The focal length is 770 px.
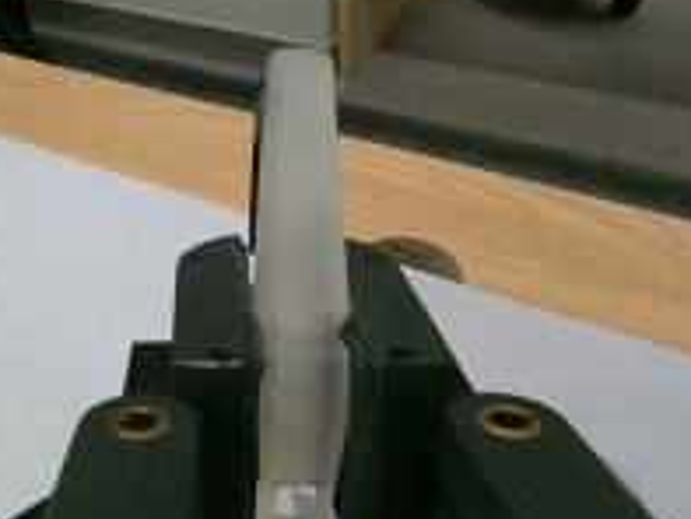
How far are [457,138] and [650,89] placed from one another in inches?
15.24

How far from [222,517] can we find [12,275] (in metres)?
0.263

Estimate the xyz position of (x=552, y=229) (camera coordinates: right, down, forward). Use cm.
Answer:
(9.0, -1.3, 35.9)

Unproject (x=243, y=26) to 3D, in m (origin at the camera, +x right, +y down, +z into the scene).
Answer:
(-0.211, -0.481, 1.554)

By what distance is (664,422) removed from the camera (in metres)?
0.265

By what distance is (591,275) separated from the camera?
1.109ft

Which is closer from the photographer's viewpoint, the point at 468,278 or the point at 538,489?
the point at 538,489

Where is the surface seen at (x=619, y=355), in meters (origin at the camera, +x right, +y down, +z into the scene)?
(0.093, 0.033, 0.284)

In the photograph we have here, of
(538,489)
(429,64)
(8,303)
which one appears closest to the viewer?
(538,489)

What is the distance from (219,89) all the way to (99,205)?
127.1 centimetres

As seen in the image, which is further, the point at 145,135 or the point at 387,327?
the point at 145,135

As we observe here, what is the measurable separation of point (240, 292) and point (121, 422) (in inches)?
1.10

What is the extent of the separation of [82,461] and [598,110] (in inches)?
60.24

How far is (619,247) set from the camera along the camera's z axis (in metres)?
0.351

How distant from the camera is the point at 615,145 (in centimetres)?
141.0

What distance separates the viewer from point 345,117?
4.896 ft

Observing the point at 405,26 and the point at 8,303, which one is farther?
the point at 405,26

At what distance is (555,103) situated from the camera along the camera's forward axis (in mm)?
1503

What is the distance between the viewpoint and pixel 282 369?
85mm

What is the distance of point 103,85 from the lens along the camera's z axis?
0.457 metres

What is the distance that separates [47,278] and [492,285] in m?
0.188

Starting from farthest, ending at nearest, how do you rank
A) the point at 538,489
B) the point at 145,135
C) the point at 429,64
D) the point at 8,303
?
the point at 429,64, the point at 145,135, the point at 8,303, the point at 538,489

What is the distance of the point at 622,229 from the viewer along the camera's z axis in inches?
14.13
